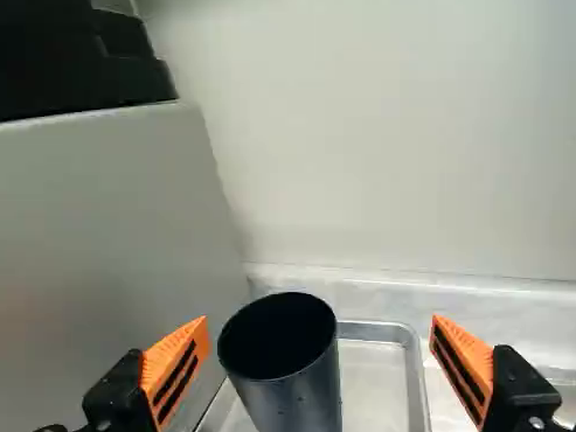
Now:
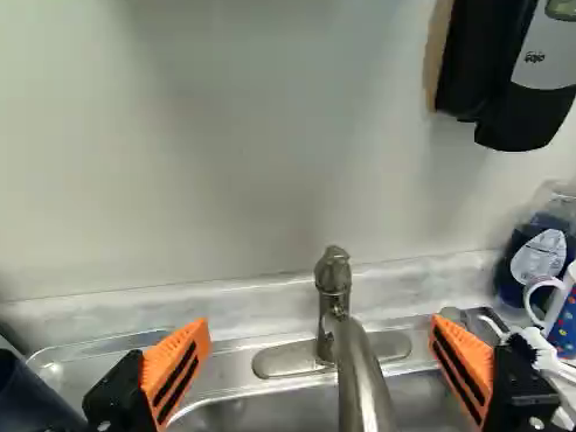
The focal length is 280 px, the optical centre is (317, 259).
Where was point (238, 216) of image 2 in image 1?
[564, 187]
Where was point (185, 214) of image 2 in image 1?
[490, 178]
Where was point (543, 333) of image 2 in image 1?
out of view
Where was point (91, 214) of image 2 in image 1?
[379, 171]
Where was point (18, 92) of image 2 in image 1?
[371, 13]
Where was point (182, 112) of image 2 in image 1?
[561, 31]
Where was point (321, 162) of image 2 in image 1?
out of view
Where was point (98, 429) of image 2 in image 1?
on the gripper
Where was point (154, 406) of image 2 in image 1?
on the gripper
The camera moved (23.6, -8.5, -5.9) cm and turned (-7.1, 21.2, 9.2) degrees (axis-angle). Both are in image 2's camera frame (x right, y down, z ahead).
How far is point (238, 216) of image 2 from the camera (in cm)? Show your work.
Match in image 1: (564, 187)
Lens distortion: small
Without the rotation = (564, 187) rotated by (7.1, -21.2, -9.2) degrees = (413, 142)
Shift in x = 413 - 238 = 175 px
Pixels from centre = 413 - 317 = 96 px
Depth = (focal length * move right - pixels from centre * move ahead) / shift = (280 * 23.6 - 96 * (-5.9)) / 175 = (6608 - (-566.4)) / 175 = 7174.4 / 175 = 41.0 cm
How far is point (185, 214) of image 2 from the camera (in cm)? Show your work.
Match in image 1: (490, 178)
Lens distortion: small
Without the rotation = (490, 178) rotated by (7.1, -21.2, -9.2) degrees = (358, 135)
Shift in x = 358 - 185 = 173 px
Pixels from centre = 358 - 317 = 41 px
Depth = (focal length * move right - pixels from centre * move ahead) / shift = (280 * 23.6 - 41 * (-5.9)) / 173 = (6608 - (-241.9)) / 173 = 6849.9 / 173 = 39.6 cm
